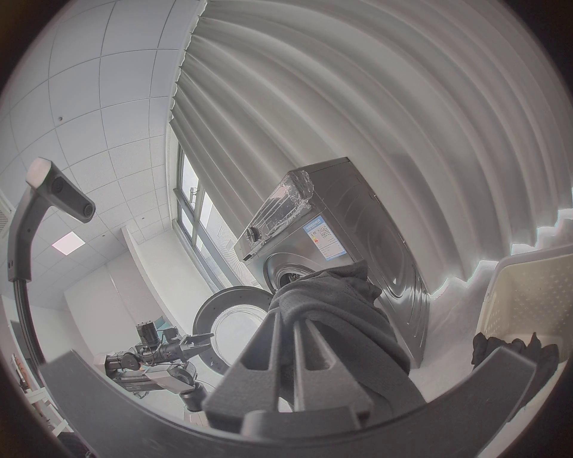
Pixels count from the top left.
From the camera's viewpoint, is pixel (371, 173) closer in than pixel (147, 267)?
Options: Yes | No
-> Yes
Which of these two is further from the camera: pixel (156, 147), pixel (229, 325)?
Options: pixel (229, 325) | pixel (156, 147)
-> pixel (156, 147)
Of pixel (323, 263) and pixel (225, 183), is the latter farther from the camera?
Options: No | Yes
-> Yes
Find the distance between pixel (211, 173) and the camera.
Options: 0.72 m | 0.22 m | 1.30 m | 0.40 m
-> 1.30 m
